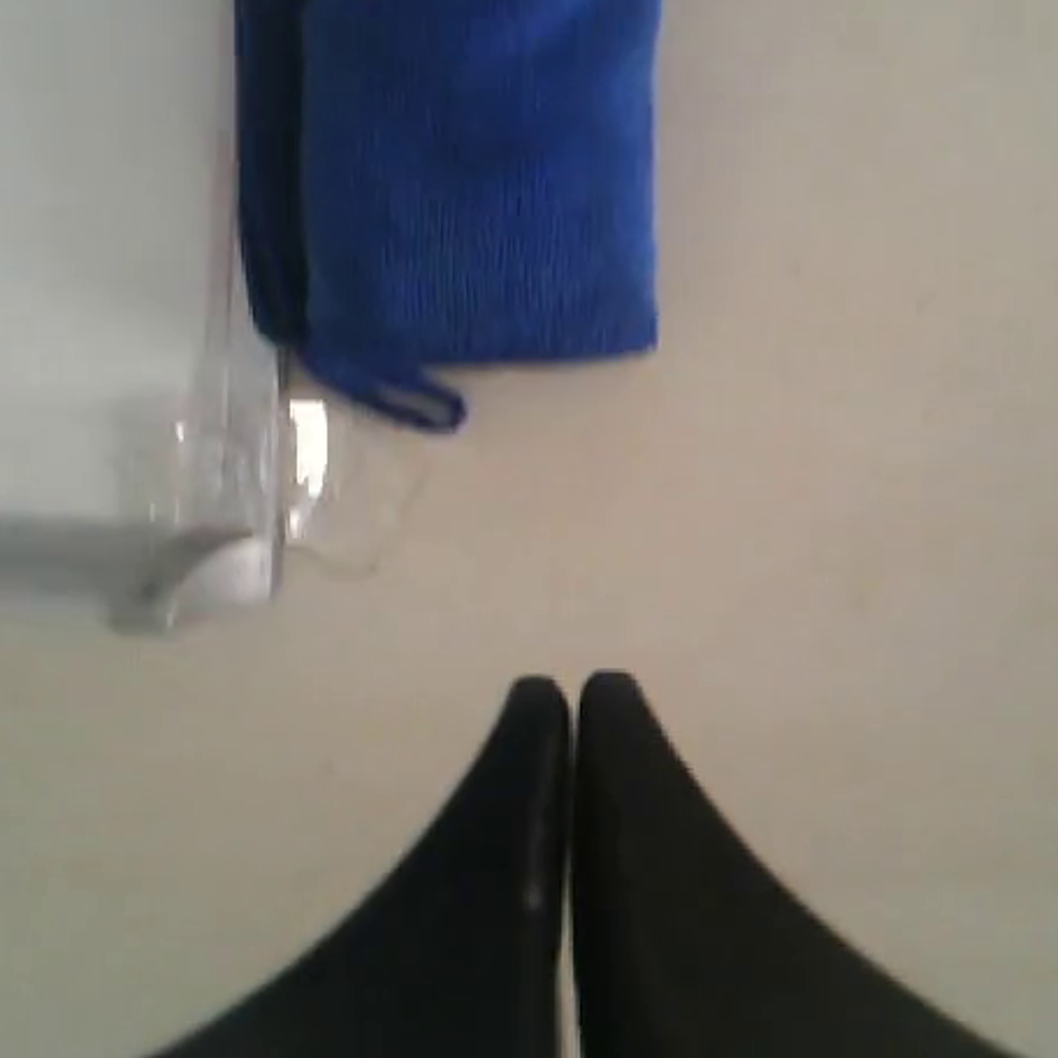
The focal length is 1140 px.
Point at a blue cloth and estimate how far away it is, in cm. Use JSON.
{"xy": [451, 96], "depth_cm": 19.6}
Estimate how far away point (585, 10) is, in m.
0.198
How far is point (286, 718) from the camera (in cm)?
25.4
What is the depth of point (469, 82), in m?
0.195
